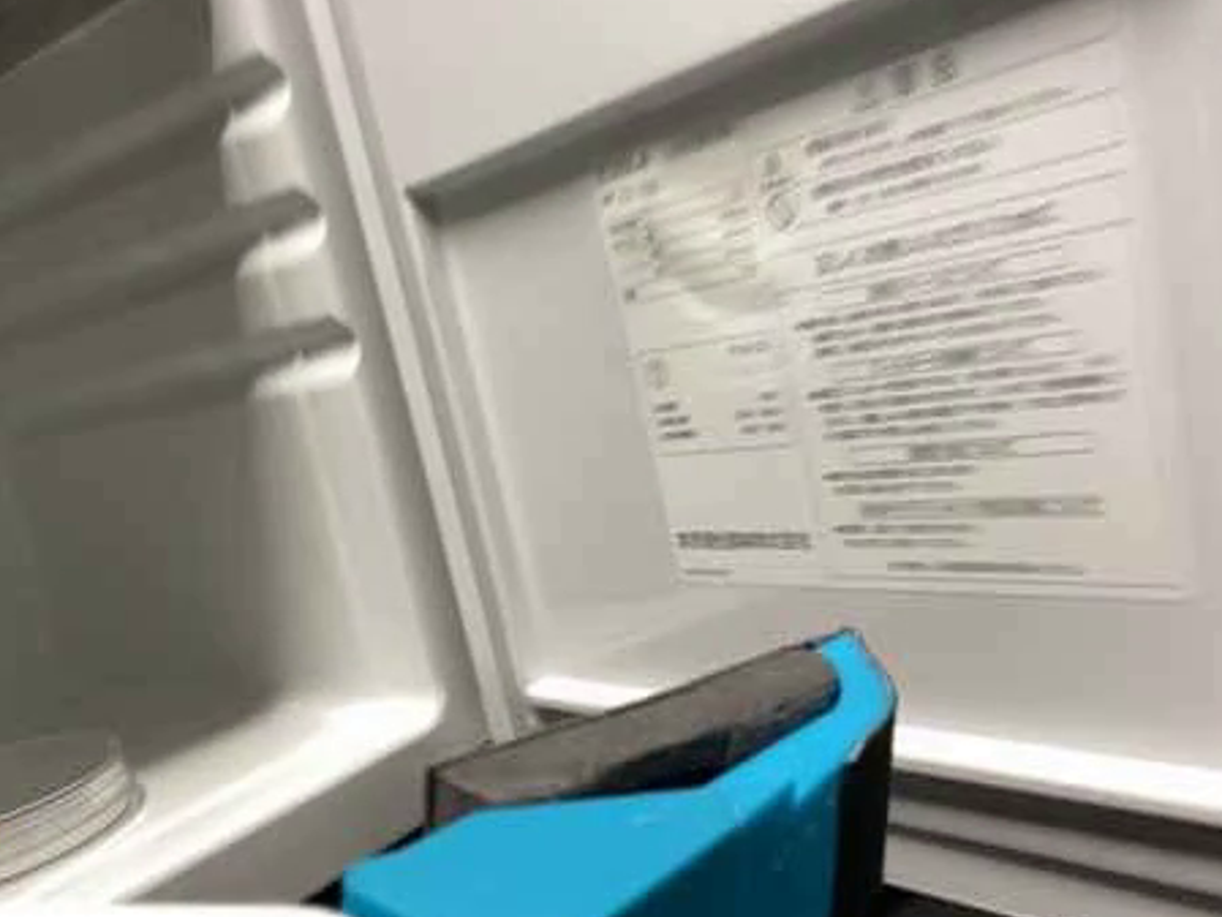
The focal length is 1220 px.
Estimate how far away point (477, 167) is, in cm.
37.1
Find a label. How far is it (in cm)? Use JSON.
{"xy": [894, 338], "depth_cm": 28.8}
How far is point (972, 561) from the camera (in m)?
0.29
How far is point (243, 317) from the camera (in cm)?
47.1
